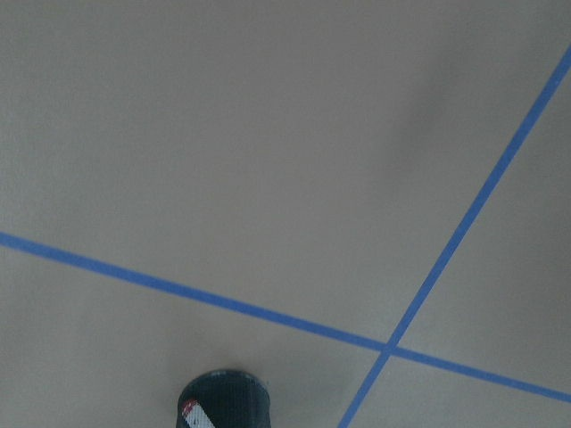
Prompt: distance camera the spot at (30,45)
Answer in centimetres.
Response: Approximately 25.6 cm

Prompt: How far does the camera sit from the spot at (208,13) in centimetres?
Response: Approximately 26.2 cm

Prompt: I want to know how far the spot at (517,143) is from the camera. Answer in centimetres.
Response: Approximately 32.2 cm

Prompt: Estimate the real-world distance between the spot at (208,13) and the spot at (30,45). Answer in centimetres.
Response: Approximately 11.2 cm

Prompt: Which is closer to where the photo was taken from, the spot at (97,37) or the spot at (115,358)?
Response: The spot at (97,37)

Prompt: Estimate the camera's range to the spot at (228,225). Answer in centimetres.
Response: Approximately 32.1 cm

